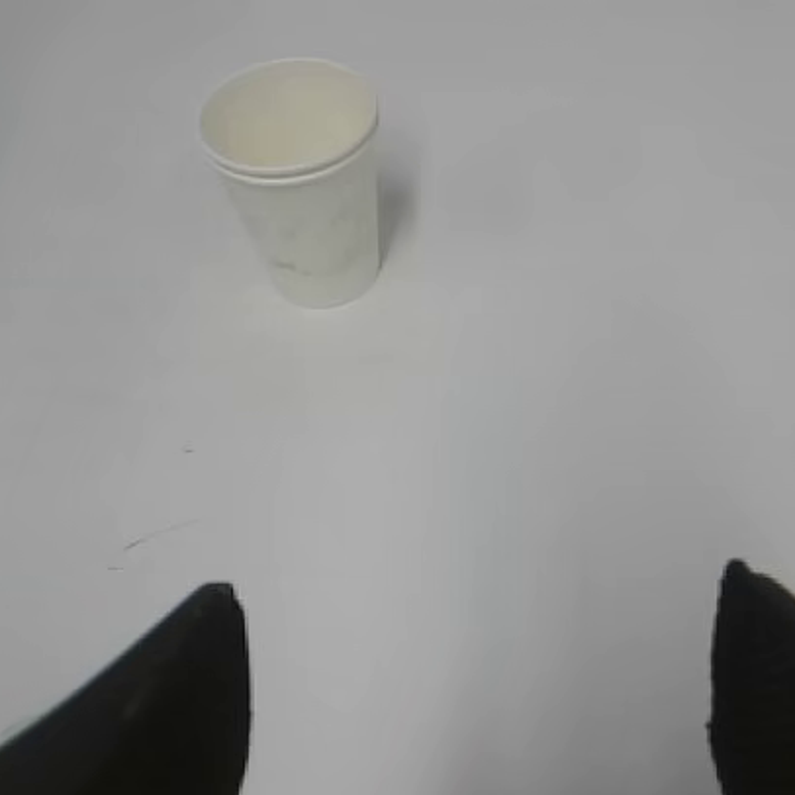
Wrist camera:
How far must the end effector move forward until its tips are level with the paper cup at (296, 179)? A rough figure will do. 11 in
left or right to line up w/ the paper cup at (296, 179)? left
